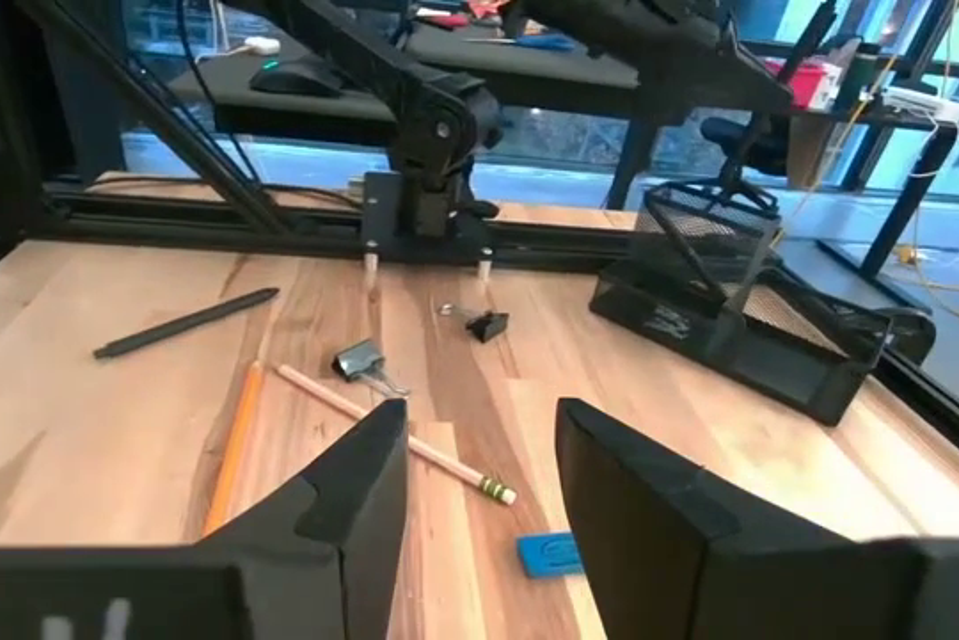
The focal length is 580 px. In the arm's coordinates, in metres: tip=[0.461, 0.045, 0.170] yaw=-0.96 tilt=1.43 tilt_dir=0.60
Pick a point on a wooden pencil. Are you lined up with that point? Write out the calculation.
Wooden pencil: at (450, 464)
Going straight down, the gripper lands: below the picture
Error right in the picture: about 0.010 m
Error up in the picture: about 0.164 m
Picture right, in the arm's axes = (cos(yaw), sin(yaw)) = (cos(-0.96), sin(-0.96)) = (0.574, -0.819)
Picture up, in the arm's axes = (-sin(yaw), cos(yaw)) = (0.819, 0.574)
Move = error right * picture right + error up * picture up = 0.010 * (0.574, -0.819) + 0.164 * (0.819, 0.574) = (0.140, 0.086) m
Target = tip + move = (0.461, 0.045) + (0.140, 0.086) = (0.601, 0.131) m
Distance to move = sqrt(0.140^2 + 0.086^2) = 0.164 m
Lined up (within 0.02 m)? 0.164 >= 0.02, so no
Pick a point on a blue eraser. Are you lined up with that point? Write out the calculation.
Blue eraser: at (551, 555)
Going straight down, the gripper lands: below the picture
Error right in the picture: about 0.059 m
Error up in the picture: about 0.107 m
Picture right, in the arm's axes = (cos(yaw), sin(yaw)) = (cos(-0.96), sin(-0.96)) = (0.574, -0.819)
Picture up, in the arm's axes = (-sin(yaw), cos(yaw)) = (0.819, 0.574)
Move = error right * picture right + error up * picture up = 0.059 * (0.574, -0.819) + 0.107 * (0.819, 0.574) = (0.121, 0.013) m
Target = tip + move = (0.461, 0.045) + (0.121, 0.013) = (0.582, 0.058) m
Distance to move = sqrt(0.121^2 + 0.013^2) = 0.122 m
Lined up (within 0.02 m)? 0.122 >= 0.02, so no
